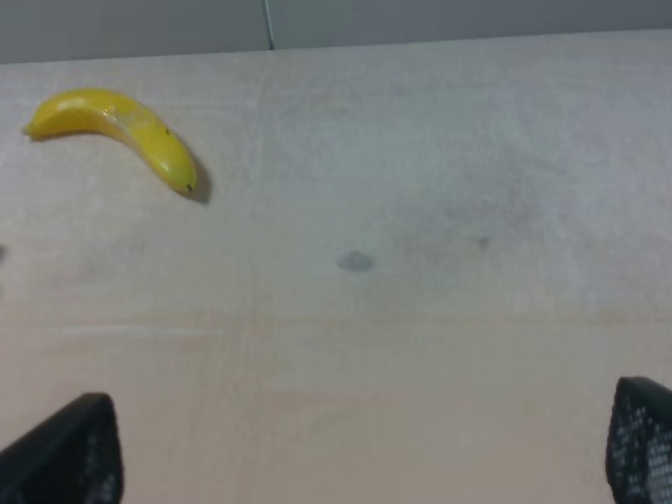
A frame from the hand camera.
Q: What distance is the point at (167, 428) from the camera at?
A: Roughly 37.7 cm from the viewpoint.
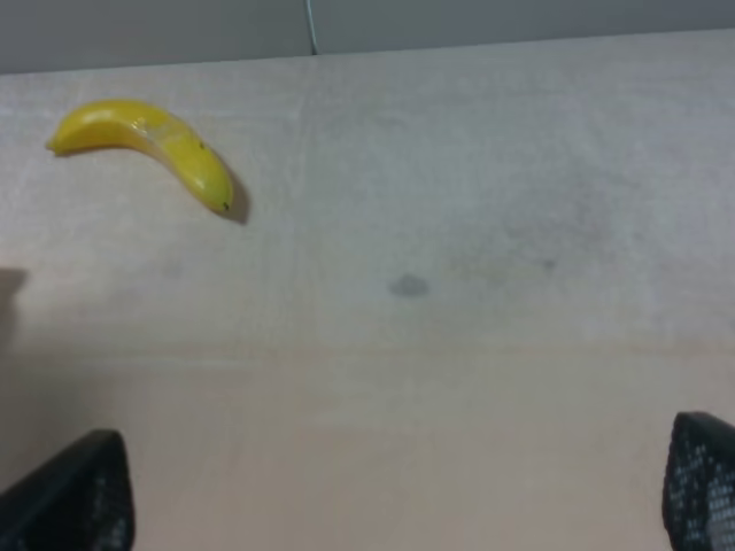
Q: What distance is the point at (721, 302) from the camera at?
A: Roughly 42.3 cm from the viewpoint.
